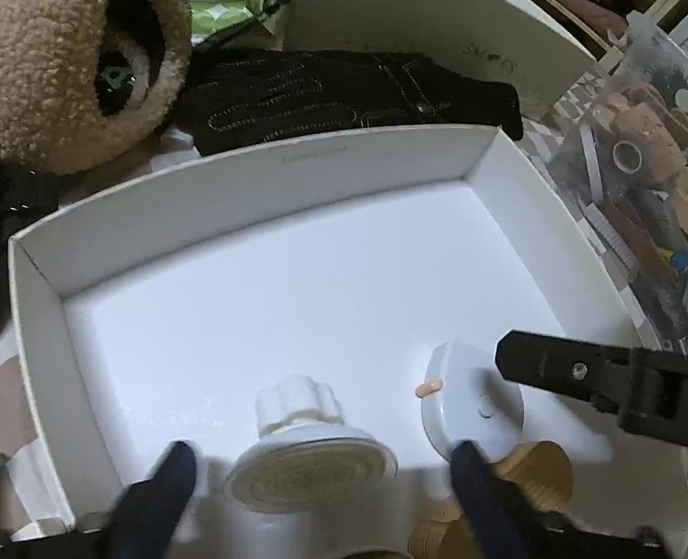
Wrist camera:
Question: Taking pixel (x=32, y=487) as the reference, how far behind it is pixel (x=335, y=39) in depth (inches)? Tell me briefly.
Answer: My estimate is 6.2 in.

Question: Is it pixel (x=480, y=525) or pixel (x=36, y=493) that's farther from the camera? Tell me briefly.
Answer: I'd go with pixel (x=36, y=493).

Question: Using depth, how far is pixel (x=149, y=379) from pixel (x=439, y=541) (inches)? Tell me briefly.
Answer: I get 5.1 in.

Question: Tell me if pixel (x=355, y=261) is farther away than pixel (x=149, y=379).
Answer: Yes

